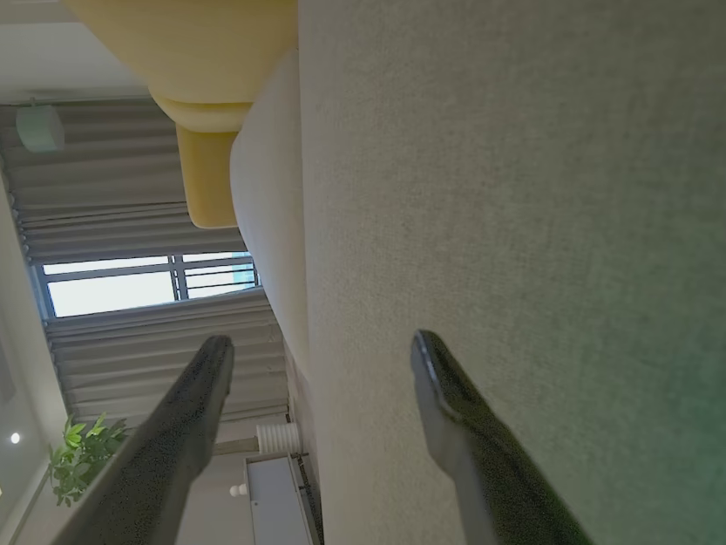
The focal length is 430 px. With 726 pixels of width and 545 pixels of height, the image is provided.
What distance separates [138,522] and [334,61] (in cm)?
25.8

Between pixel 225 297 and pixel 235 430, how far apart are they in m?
1.25

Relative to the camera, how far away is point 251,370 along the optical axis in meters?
4.07

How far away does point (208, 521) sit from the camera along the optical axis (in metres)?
2.91

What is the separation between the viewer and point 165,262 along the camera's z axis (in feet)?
12.26

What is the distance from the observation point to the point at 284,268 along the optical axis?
2.269 feet

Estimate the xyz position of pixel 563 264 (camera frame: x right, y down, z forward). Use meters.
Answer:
(0.049, -0.002, 0.112)

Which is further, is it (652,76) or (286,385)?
(286,385)

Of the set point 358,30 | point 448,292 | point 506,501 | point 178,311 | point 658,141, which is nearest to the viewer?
point 506,501

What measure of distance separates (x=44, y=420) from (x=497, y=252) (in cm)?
469.4

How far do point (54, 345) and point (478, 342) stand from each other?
4.42m

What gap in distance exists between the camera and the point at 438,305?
16.5 cm

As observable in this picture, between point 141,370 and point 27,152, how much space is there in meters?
2.04

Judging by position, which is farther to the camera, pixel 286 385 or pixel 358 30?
pixel 286 385

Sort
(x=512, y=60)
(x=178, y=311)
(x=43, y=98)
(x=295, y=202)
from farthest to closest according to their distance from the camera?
(x=178, y=311), (x=43, y=98), (x=295, y=202), (x=512, y=60)

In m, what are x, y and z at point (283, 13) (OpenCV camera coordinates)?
(-0.104, -0.336, 0.576)

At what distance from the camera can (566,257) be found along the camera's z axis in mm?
111

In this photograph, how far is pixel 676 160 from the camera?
0.09m

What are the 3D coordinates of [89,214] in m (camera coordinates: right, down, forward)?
(-2.249, -0.483, 3.350)

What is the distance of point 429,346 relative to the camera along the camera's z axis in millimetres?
98

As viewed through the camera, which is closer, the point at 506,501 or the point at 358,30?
the point at 506,501

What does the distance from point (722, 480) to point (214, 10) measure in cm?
65.4

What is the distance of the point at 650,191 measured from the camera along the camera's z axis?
0.304 ft
